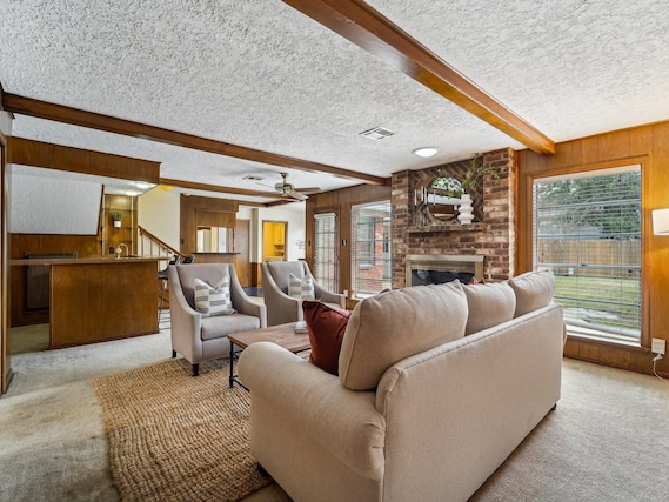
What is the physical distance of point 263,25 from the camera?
187 centimetres

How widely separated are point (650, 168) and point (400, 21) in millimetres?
2966

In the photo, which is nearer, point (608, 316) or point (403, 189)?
point (608, 316)

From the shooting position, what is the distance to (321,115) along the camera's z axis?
3.14m

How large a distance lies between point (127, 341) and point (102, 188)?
2762 mm

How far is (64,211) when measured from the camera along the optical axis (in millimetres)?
5571

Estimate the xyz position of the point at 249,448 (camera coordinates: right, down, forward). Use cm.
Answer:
(-47, 110, 194)

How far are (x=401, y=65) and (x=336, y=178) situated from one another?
3654 millimetres

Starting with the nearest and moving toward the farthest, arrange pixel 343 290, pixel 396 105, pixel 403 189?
pixel 396 105 → pixel 403 189 → pixel 343 290

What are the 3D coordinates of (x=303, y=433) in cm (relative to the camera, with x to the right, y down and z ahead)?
(-12, 71, 136)

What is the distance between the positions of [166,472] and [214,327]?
4.87ft

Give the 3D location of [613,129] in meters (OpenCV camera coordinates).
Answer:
(2.74, -1.19, 3.31)

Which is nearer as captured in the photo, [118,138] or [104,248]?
[118,138]

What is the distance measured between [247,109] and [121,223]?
5.21 m

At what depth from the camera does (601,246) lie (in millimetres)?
3508

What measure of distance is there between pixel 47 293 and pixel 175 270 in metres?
3.39

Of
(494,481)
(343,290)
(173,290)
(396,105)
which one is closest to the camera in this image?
(494,481)

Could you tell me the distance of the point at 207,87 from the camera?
103 inches

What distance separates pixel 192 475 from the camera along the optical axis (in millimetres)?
1735

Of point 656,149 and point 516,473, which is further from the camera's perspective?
point 656,149

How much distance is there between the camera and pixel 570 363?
3430 millimetres

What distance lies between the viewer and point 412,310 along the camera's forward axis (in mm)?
1285

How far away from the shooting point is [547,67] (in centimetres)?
222
